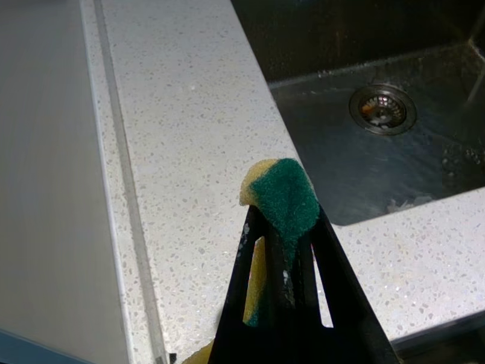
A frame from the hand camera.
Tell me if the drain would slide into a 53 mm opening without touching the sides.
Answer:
no
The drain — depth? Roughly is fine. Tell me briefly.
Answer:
That's 711 mm.
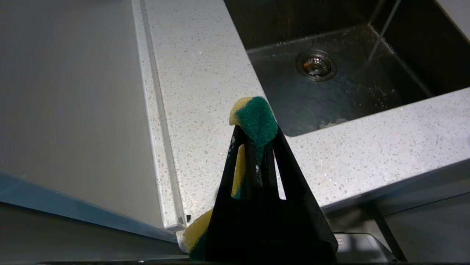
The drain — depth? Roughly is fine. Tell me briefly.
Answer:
That's 710 mm.
